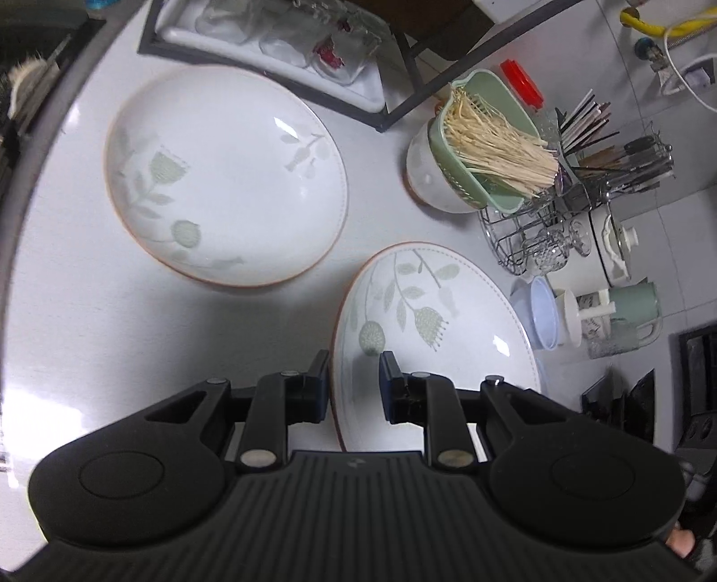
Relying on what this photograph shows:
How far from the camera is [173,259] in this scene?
0.173 metres

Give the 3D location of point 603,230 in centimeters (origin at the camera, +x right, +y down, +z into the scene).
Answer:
(46.6, -9.5, 50.8)

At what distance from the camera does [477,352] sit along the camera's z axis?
0.732ft

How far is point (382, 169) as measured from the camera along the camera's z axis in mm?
356

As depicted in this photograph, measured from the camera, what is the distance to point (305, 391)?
0.104 metres

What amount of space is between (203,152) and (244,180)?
1.55 inches

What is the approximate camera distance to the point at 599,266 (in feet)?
1.713

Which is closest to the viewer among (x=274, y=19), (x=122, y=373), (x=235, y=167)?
(x=122, y=373)

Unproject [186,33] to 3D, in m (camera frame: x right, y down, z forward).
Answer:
(-0.154, -0.222, 0.209)

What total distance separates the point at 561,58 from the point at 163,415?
64.4 centimetres

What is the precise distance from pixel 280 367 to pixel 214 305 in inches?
2.43

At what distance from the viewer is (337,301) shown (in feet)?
0.887

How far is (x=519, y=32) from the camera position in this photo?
22.4 cm

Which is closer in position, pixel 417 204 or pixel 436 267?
pixel 436 267

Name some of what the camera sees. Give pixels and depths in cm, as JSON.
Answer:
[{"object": "white pot", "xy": [614, 246], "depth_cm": 49.3}]

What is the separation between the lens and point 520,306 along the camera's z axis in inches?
17.45

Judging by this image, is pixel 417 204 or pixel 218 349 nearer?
pixel 218 349

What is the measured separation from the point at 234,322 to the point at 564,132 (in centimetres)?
59.3
